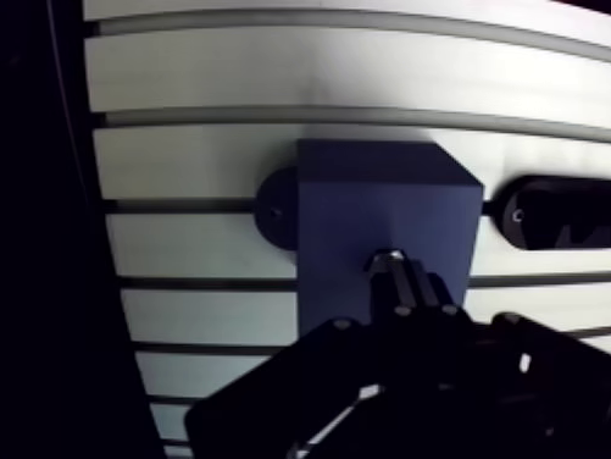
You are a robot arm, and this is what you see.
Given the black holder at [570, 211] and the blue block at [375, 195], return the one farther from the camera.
the black holder
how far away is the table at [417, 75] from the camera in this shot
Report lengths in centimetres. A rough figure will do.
23 centimetres
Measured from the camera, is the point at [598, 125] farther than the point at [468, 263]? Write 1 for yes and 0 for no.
1
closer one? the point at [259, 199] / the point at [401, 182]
the point at [401, 182]
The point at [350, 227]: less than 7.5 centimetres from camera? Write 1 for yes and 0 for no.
0
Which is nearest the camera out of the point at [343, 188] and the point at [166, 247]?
the point at [343, 188]
